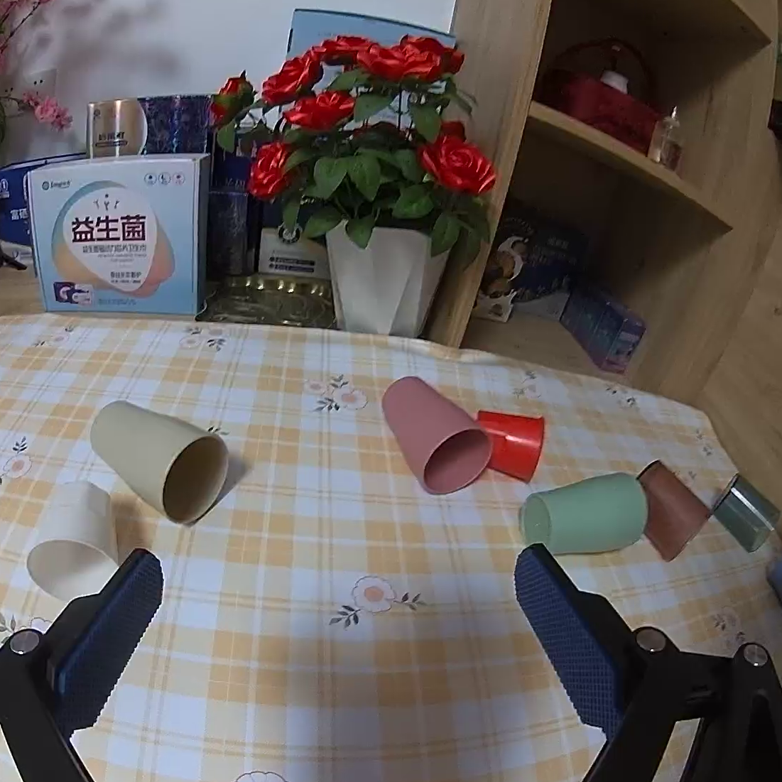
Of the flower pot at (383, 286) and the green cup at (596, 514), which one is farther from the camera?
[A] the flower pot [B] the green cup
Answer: [A] the flower pot
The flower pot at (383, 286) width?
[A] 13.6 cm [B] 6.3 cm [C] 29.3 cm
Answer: [A] 13.6 cm
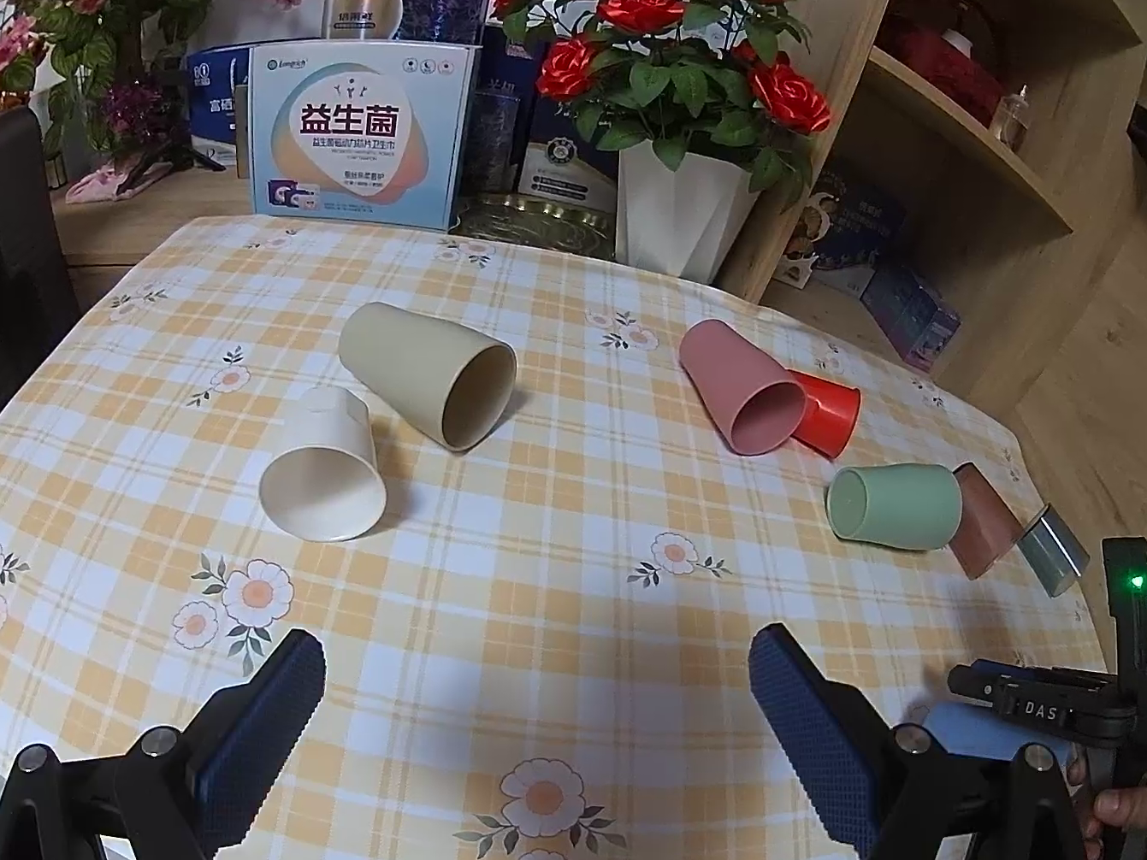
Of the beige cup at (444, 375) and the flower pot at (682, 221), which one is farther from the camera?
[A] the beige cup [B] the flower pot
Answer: [B] the flower pot
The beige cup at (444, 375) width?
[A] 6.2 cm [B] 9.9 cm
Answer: [A] 6.2 cm
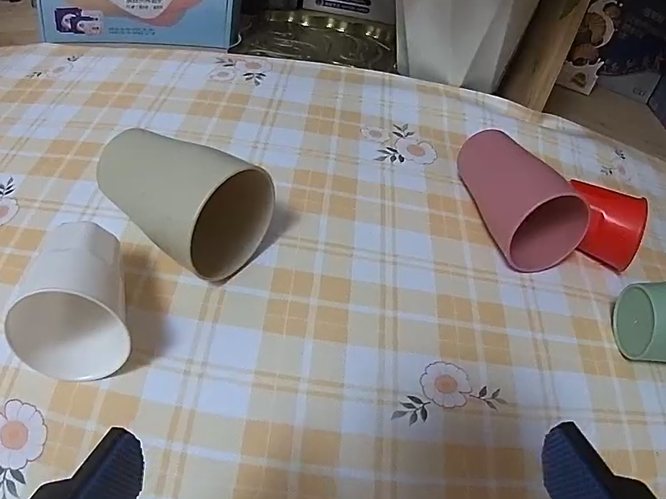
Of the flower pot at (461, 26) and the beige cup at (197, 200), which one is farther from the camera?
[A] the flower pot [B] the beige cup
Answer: [A] the flower pot
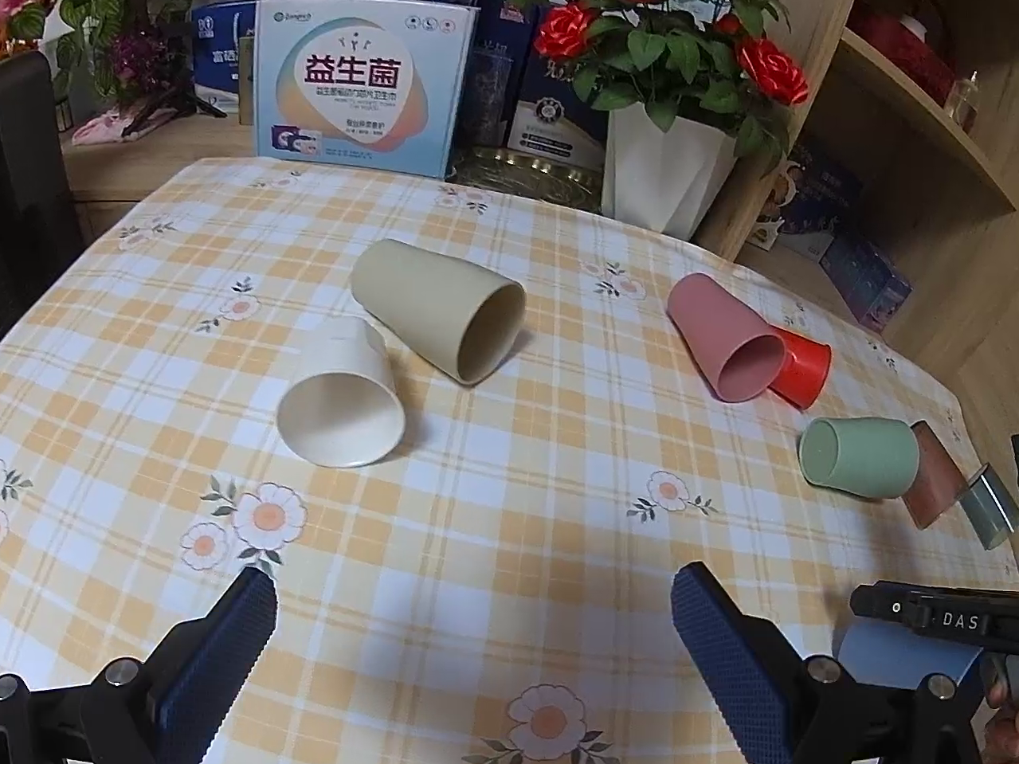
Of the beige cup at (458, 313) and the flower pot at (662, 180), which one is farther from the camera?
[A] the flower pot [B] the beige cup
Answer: [A] the flower pot
